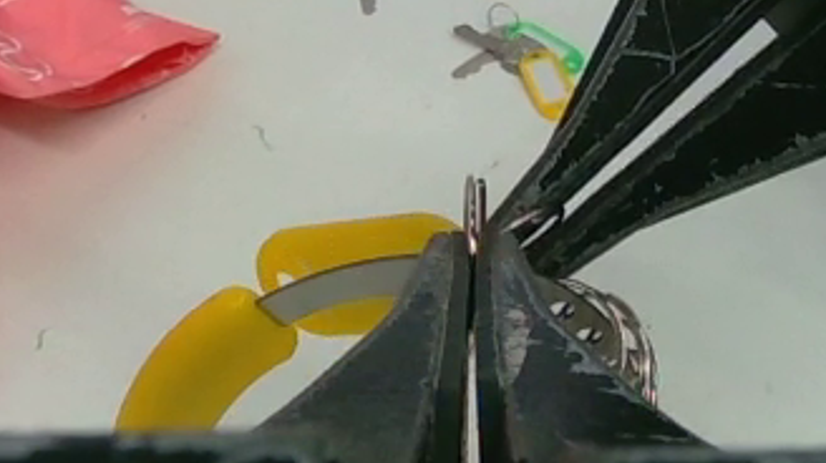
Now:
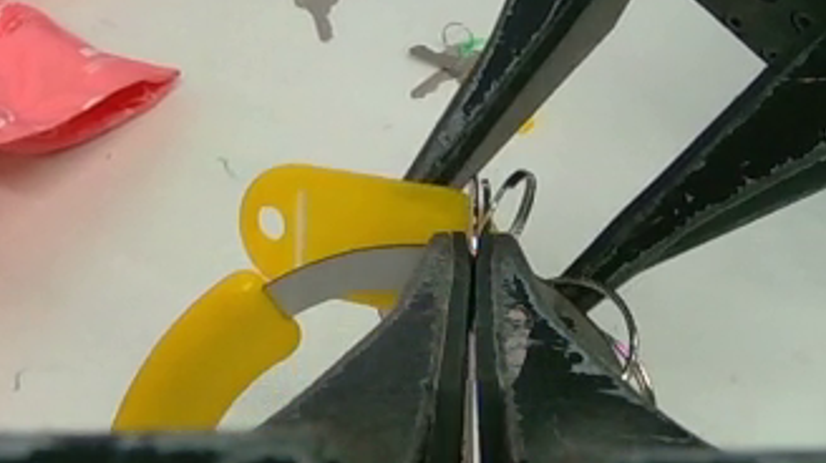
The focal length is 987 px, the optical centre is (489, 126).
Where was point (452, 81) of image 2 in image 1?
[495, 65]
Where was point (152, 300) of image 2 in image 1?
[180, 267]
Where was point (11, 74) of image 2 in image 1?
[51, 26]
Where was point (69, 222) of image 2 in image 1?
[100, 181]
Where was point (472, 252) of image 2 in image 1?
on the gripper
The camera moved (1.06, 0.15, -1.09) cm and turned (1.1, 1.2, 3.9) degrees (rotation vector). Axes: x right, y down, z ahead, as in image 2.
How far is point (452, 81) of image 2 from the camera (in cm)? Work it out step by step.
Same point in image 1: (495, 65)
Lens distortion: small
Without the rotation = (495, 65) rotated by (-1.1, -1.2, -3.9) degrees = (471, 84)
Disparity in x = 471 - 452 = 19 px
Pixels from centre = 471 - 489 = -18 px
Depth = (focal length * move right - pixels from centre * move ahead) / disparity = (987 * 1.06 - (-18) * (-1.09)) / 19 = (1046.22 - 19.62) / 19 = 1026.6 / 19 = 54.0 cm
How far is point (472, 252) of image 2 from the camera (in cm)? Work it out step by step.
Same point in image 1: it moves with the camera, so can't triangulate
Estimated depth ~ 13.7 cm
